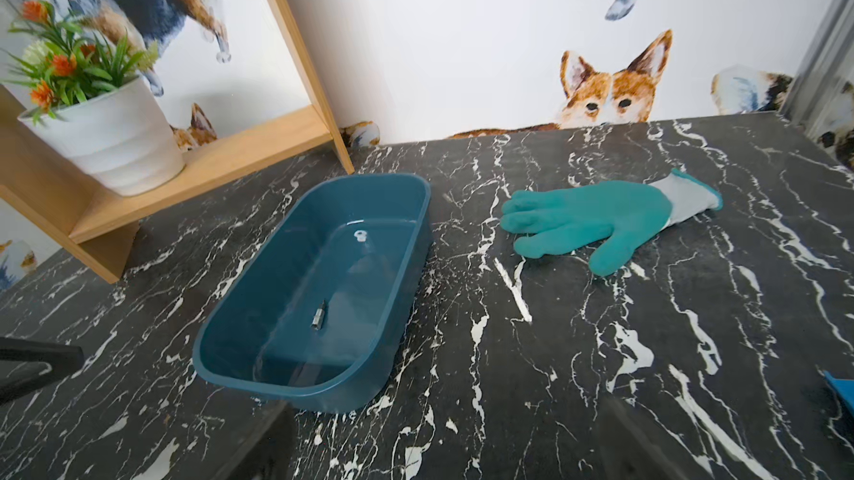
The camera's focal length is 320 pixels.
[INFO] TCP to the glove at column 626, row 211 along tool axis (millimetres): 253
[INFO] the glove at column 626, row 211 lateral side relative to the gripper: right
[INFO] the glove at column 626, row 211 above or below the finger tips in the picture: above
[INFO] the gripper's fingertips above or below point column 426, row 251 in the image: below
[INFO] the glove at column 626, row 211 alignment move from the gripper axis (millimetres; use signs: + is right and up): 187, -48
